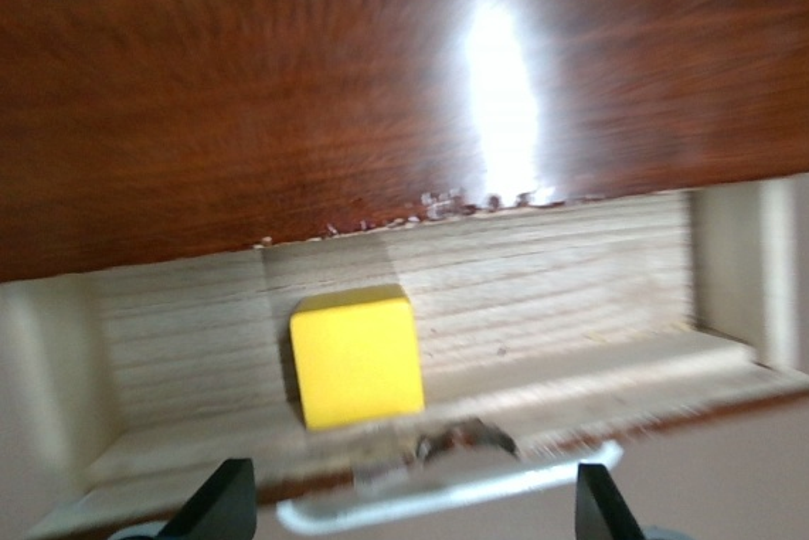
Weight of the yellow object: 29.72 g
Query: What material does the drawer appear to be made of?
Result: Wood
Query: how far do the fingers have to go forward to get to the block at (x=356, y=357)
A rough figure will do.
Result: Roughly 7 cm.
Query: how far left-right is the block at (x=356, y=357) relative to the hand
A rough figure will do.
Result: About 3 cm left.
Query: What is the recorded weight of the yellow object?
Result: The recorded weight of the yellow object is 29.72 g.
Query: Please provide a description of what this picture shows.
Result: The picture shows a slightly blurred view from above of an open wooden drawer holding a yellow block, with a glossy reddish-brown surface above it and two dark gripper fingers at the lower edge.
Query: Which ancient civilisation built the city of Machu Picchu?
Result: The Inca civilisation
